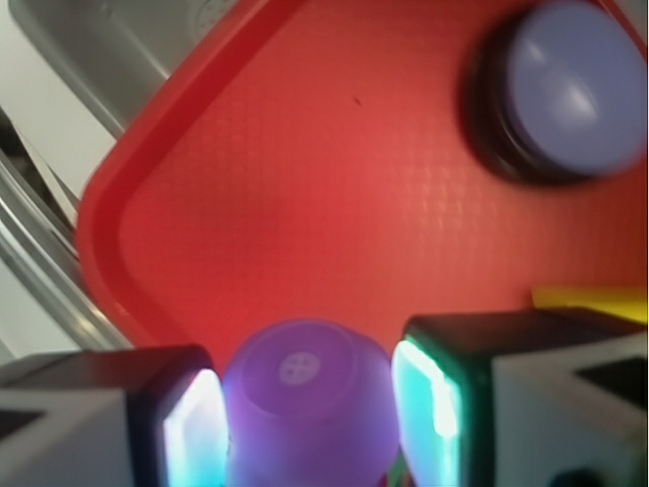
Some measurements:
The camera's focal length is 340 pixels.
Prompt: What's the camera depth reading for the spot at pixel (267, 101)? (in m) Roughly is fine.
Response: 0.16

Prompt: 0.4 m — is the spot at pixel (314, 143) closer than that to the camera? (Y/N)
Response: Y

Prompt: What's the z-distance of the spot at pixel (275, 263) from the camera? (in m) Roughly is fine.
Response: 0.18

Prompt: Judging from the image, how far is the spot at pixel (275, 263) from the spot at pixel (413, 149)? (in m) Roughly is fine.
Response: 0.09

